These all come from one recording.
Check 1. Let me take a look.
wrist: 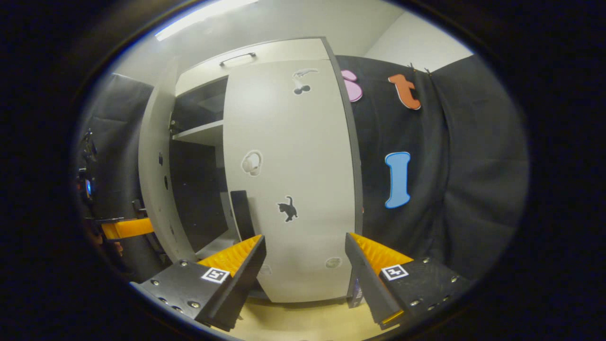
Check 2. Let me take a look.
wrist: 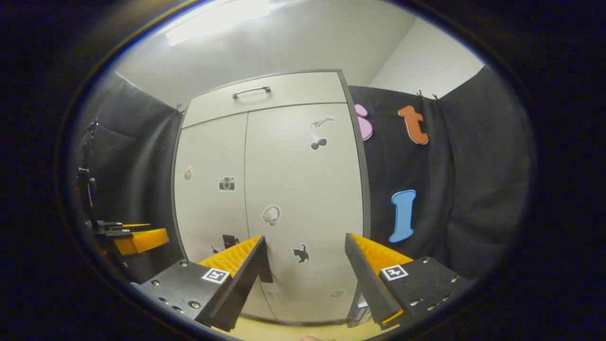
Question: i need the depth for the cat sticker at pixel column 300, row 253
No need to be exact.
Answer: 30 centimeters

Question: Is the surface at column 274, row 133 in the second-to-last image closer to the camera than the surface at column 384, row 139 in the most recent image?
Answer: Yes

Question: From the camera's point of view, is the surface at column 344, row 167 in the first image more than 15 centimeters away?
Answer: Yes

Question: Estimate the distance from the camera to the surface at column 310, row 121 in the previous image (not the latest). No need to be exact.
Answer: 29 centimeters

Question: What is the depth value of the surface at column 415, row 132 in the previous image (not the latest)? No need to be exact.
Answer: 58 centimeters

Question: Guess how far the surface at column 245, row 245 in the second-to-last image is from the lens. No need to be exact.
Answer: 12 centimeters

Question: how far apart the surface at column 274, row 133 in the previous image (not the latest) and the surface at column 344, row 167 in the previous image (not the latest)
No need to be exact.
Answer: 16 centimeters

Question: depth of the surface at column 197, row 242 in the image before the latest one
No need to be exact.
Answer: 38 centimeters

